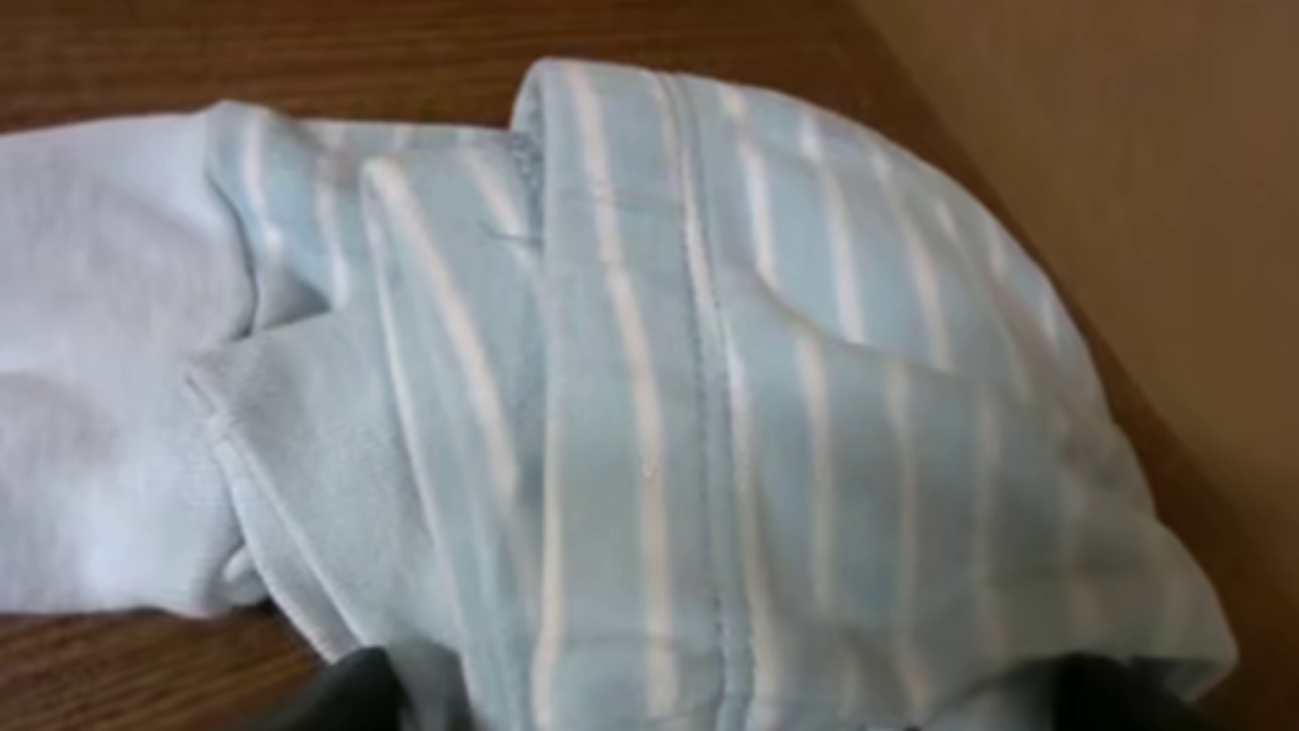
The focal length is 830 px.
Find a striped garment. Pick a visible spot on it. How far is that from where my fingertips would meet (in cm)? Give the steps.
Where the fingertips would meet: pixel (746, 693), depth ~ 9.5 cm
Striped garment: pixel (673, 455), depth ~ 8.6 cm
Ahead = object depth - fingertip depth = 8.6 - 9.5 = -0.9 cm
Right of the fingertips ~ -0.8 cm
Down from the fingertips ~ -2.8 cm
Straight-line distance = sqrt(ahead**2 + right**2 + down**2) = sqrt((-0.9)**2 + (-0.8)**2 + (-2.8)**2) = 3.0 cm
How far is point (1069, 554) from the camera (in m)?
0.10
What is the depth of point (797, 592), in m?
0.09
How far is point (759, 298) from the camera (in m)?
0.09
